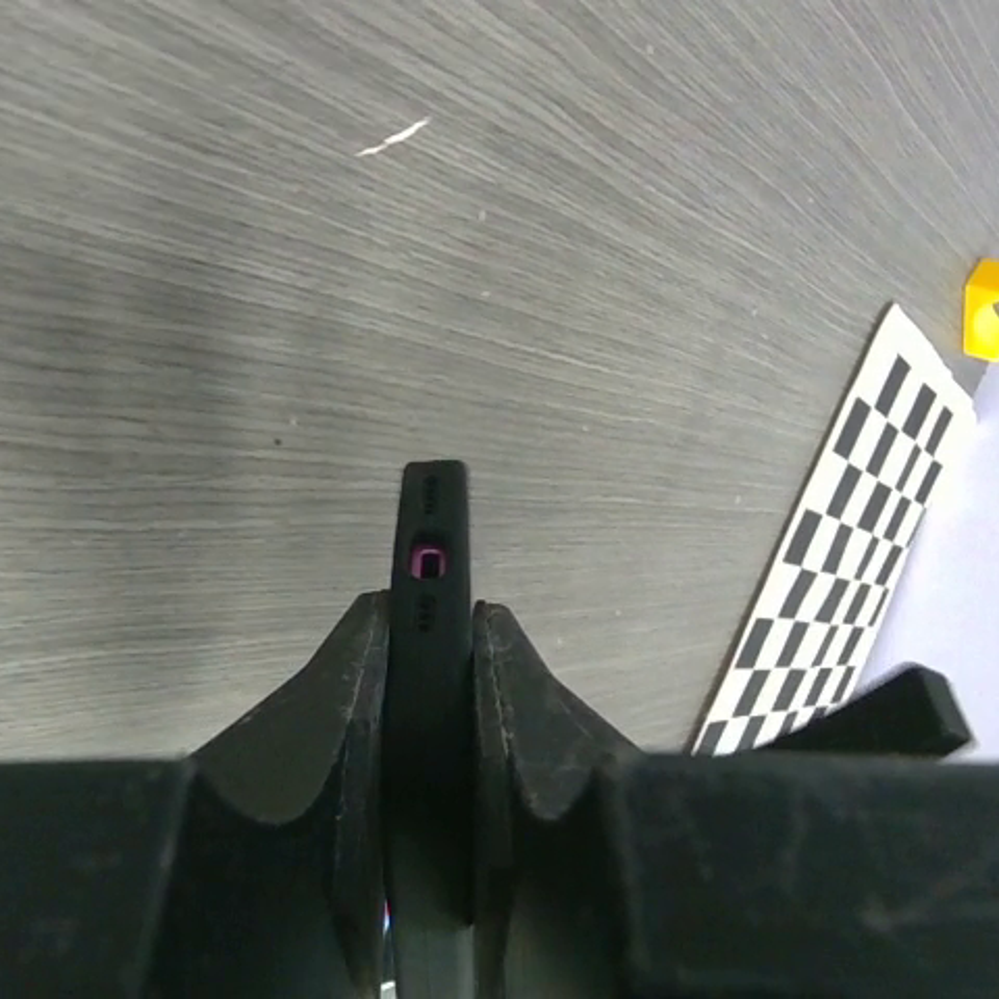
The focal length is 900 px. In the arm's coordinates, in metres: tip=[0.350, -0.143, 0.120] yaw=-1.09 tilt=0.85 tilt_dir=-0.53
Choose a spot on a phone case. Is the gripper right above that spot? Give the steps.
Phone case: pixel (433, 523)
Spot straight below the gripper: (127, 442)
Gap right in the picture: about -0.004 m
Gap up in the picture: about 0.020 m (measured in the arm's xy plane; from this camera angle, the point appears below the landing spot)
Picture right, in the arm's axes = (cos(yaw), sin(yaw)) = (cos(-1.09), sin(-1.09)) = (0.462, -0.887)
Picture up, in the arm's axes = (-sin(yaw), cos(yaw)) = (0.887, 0.462)
Move = gap right * picture right + gap up * picture up = -0.004 * (0.462, -0.887) + 0.020 * (0.887, 0.462) = (0.016, 0.013) m
Target = tip + move = (0.350, -0.143) + (0.016, 0.013) = (0.366, -0.130) m
Distance to move = sqrt(0.016^2 + 0.013^2) = 0.021 m
Lined up (within 0.02 m)? 0.021 >= 0.02, so no
